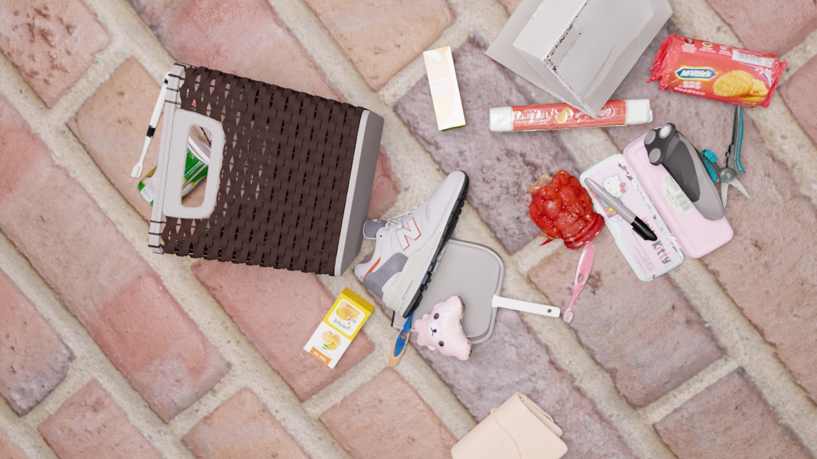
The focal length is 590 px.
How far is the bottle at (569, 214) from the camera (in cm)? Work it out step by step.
Edges: (539, 177), (581, 247)
Actual span ≈ 12.2 cm
Apparent span = √((581 − 539)² + (247 − 177)²) = 82 px
Depth = focal length × actual span / apparent span = 590 × 12.2 / 82 = 87.8 cm
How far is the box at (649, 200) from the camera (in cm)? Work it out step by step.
Edges: (628, 144), (699, 258)
Actual span ≈ 20.1 cm
Apparent span = √((699 − 628)² + (258 − 144)²) = 134 px
Depth = focal length × actual span / apparent span = 590 × 20.1 / 134 = 88.5 cm
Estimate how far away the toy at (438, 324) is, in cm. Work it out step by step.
Edges: (457, 295), (458, 359)
Actual span ≈ 9.9 cm
Apparent span = √((458 − 457)² + (359 − 295)²) = 64 px
Depth = focal length × actual span / apparent span = 590 × 9.9 / 64 = 91.3 cm
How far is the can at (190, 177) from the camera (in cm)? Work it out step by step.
Edges: (147, 203), (209, 146)
Actual span ≈ 13.6 cm
Apparent span = √((209 − 147)² + (203 − 146)²) = 84 px
Depth = focal length × actual span / apparent span = 590 × 13.6 / 84 = 95.5 cm
